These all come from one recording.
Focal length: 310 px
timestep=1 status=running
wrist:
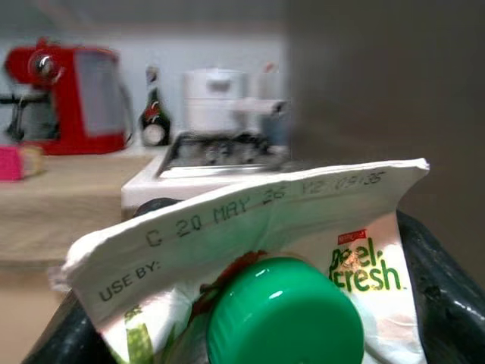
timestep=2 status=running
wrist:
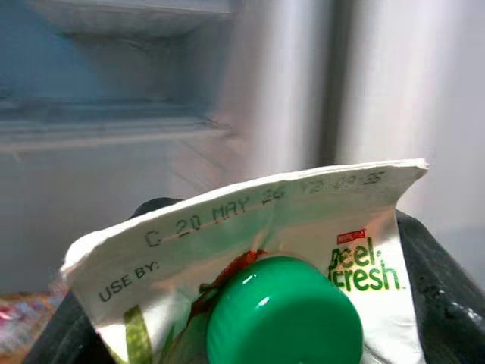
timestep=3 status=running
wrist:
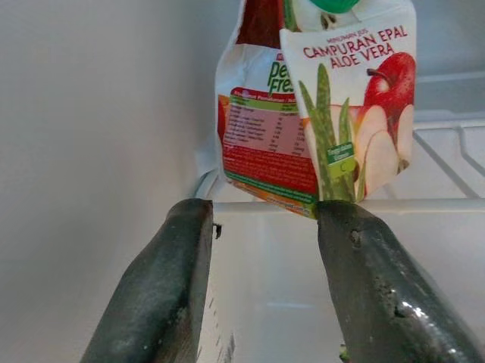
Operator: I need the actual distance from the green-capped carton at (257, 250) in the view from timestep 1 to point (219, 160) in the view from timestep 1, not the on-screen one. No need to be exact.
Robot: 24 inches
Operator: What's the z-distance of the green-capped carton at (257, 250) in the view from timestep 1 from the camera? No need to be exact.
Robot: 3 inches
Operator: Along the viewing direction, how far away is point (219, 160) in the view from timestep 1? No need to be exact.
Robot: 26 inches
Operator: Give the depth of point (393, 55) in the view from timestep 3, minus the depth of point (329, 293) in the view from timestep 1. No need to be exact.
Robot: 2 inches
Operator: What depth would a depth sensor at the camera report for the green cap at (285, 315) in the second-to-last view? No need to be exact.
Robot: 2 inches
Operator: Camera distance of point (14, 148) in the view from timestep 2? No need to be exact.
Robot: 10 inches
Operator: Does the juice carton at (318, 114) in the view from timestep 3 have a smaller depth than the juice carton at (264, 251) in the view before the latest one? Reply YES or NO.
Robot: NO
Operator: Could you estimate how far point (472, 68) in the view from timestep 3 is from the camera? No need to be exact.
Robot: 11 inches
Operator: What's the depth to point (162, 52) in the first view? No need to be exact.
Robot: 36 inches
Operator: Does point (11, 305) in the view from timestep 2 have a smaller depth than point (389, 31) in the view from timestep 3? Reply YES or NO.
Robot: NO
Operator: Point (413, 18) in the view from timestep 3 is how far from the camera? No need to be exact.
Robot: 5 inches
